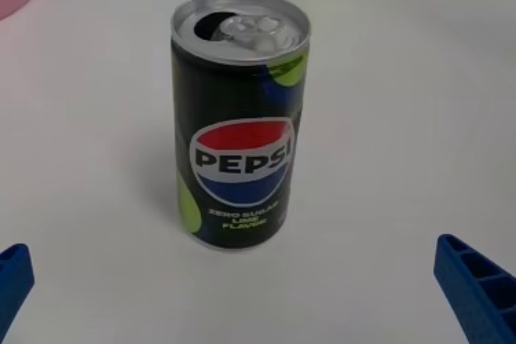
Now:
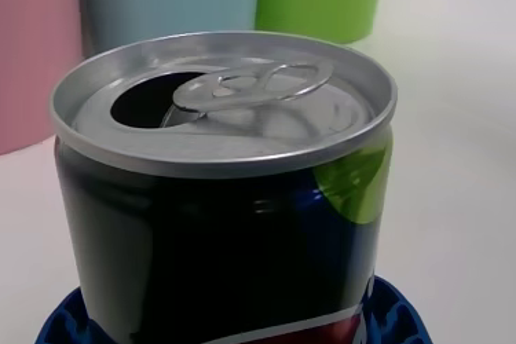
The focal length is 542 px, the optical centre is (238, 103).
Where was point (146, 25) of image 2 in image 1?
out of view
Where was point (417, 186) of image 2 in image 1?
[339, 47]
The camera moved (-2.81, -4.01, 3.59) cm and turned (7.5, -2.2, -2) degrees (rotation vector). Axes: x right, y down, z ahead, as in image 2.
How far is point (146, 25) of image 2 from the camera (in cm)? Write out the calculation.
In image 1: out of view, so can't triangulate
Depth ≈ 41.3 cm
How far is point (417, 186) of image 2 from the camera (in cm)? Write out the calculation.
In image 1: (339, 47)
Lens distortion: small
With the camera's turn undone = (339, 47) rotated by (-7.5, 2.2, 2) degrees = (361, 122)
Parallax in y = 122 - 186 = -64 px
Pixels from centre = 122 - 103 = 19 px
Depth = (focal length × move down - pixels from centre × move ahead) / parallax = (542 × (-4.01) - 19 × 3.59) / (-64) = (-2173.42 - 68.21) / (-64) = -2241.63 / (-64) = 35.0 cm
